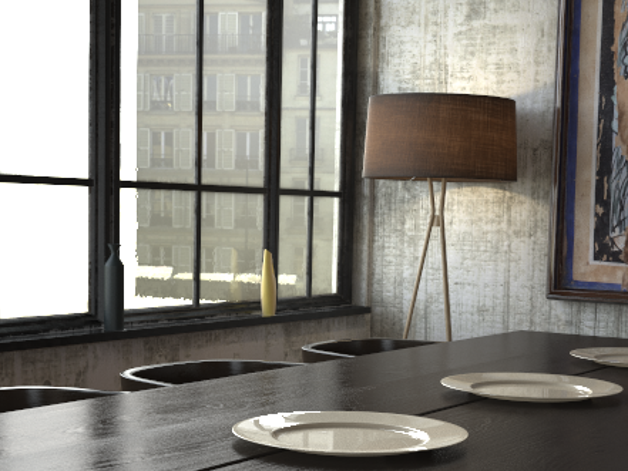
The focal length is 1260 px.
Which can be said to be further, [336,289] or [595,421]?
[336,289]

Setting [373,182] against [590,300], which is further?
[373,182]

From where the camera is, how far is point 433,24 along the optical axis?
6649 mm

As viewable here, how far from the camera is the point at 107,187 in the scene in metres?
5.24

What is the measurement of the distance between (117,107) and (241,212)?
3.24ft

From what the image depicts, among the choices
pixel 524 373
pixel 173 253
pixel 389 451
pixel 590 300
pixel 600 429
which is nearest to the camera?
pixel 389 451

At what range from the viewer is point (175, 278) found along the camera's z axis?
18.6ft

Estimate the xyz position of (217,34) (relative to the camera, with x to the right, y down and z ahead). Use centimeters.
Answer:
(-43, -90, 587)

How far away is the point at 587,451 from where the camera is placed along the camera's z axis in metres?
2.72

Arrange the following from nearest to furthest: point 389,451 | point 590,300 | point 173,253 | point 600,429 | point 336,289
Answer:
1. point 389,451
2. point 600,429
3. point 173,253
4. point 590,300
5. point 336,289

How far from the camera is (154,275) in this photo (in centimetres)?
555

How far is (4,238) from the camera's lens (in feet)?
15.9

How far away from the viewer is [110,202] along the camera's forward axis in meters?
5.28

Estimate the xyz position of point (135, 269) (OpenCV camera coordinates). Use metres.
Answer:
(-0.76, 0.15, 5.45)

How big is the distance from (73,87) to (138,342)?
1.07m

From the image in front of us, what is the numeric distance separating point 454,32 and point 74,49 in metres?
2.23

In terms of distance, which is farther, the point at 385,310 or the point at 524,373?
the point at 385,310

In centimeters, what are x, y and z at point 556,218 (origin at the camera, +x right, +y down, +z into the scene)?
(118, -8, 611)

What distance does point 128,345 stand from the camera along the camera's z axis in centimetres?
527

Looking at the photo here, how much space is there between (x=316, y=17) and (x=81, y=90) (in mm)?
1735

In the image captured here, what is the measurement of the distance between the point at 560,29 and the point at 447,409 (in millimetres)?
3258

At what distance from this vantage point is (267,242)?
622 cm

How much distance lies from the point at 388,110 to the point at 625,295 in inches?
56.0
